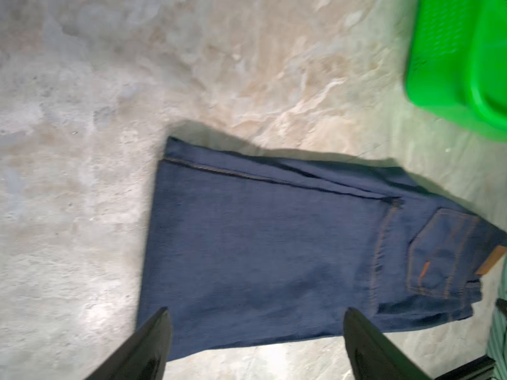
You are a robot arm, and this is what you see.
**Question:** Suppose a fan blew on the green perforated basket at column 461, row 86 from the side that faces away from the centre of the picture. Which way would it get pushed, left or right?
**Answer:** left

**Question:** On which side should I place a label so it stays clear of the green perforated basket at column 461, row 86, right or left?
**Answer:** left

